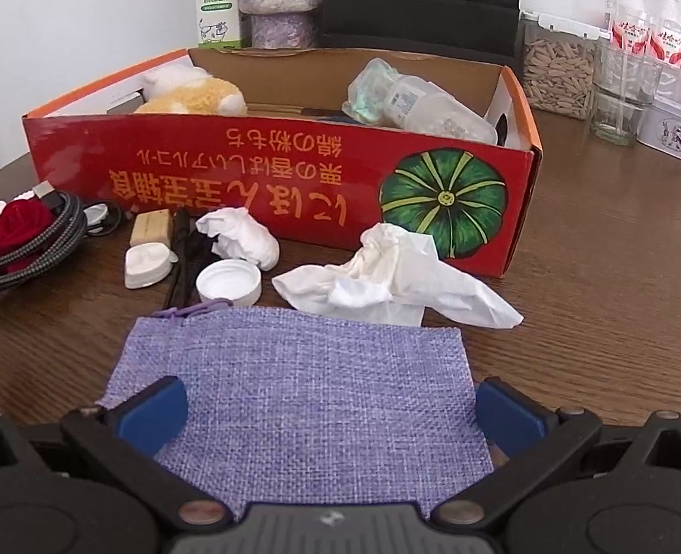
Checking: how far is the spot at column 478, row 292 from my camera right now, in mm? Its depth is about 164 mm.
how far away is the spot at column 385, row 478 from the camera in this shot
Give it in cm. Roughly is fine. That's 13 cm.
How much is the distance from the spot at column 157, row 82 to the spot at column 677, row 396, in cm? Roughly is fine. About 42 cm.
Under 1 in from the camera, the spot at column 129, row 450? No
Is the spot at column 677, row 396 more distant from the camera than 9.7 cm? Yes
